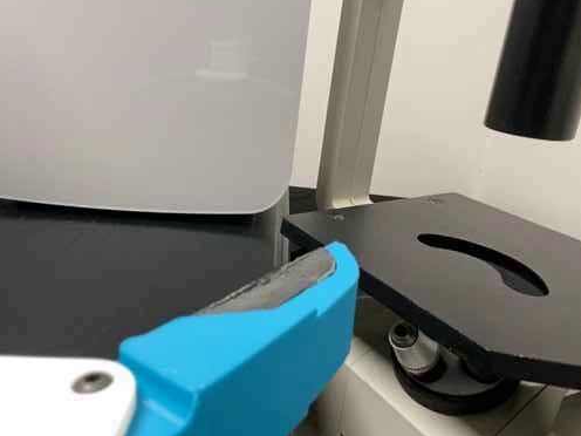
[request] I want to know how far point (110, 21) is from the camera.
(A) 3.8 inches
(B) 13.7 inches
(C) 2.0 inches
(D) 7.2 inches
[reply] (B)
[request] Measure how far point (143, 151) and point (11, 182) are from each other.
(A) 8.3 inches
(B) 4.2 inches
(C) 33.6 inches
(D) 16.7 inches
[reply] (B)
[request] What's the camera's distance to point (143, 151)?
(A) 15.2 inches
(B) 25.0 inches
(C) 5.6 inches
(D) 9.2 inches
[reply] (A)
